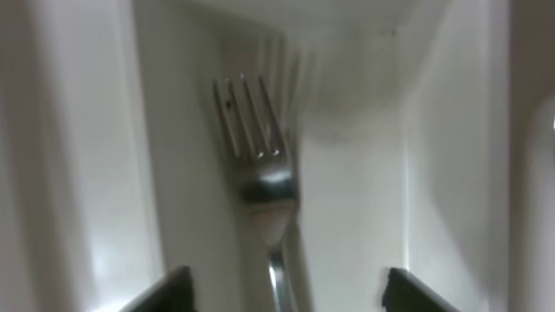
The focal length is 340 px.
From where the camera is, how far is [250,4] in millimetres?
121

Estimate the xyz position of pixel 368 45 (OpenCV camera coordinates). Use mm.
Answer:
(36, -44, 135)

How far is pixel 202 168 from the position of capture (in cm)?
13.9

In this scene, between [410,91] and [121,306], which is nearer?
[410,91]

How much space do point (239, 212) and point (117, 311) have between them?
0.267 feet

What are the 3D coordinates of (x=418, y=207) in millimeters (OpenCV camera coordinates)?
(60, 22, 143)

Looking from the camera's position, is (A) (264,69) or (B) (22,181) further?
(B) (22,181)

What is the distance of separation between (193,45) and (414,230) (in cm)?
11.7

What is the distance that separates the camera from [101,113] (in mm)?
158

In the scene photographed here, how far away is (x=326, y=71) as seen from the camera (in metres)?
0.141

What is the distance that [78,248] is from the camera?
16.7 centimetres

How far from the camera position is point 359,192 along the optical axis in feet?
0.480

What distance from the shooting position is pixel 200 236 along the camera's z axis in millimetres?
139

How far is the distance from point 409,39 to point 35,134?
17.1cm

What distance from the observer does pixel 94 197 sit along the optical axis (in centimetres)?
16.3

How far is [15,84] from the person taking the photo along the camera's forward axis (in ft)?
0.526

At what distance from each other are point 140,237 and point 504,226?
0.162m

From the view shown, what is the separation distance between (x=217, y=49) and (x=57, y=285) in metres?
0.140

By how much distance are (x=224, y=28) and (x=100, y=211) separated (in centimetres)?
10.3

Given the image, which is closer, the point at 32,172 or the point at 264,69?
the point at 264,69

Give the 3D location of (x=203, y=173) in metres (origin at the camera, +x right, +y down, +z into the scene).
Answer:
(-0.030, 0.007, 0.139)
